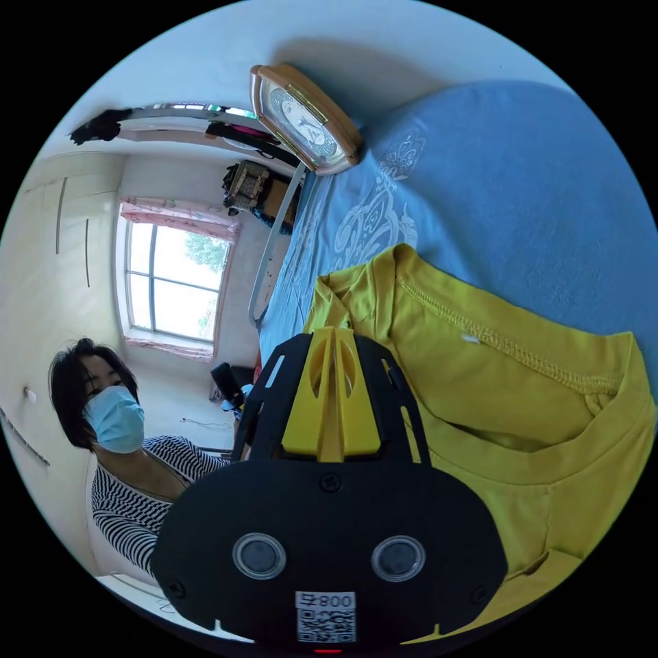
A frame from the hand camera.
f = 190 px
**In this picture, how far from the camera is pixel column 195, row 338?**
about 412 cm

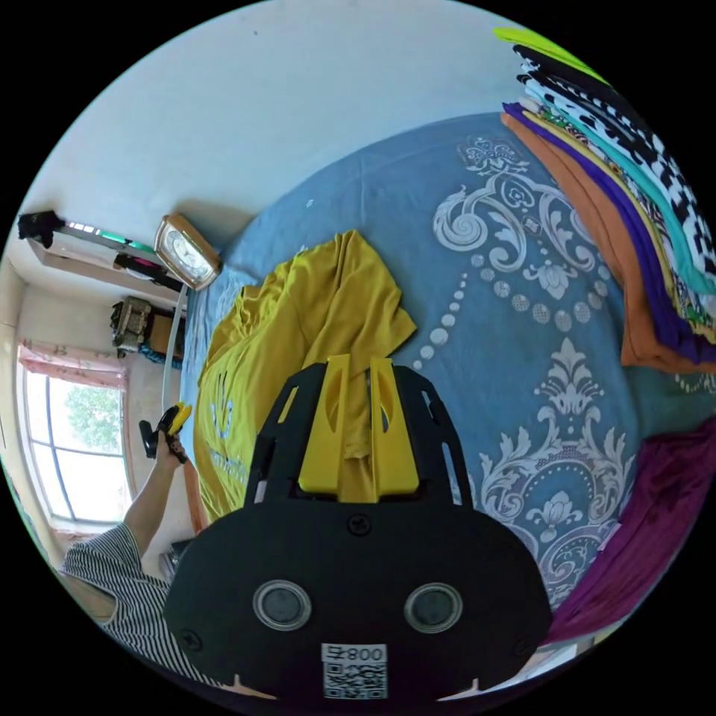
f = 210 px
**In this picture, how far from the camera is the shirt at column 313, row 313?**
about 42 cm

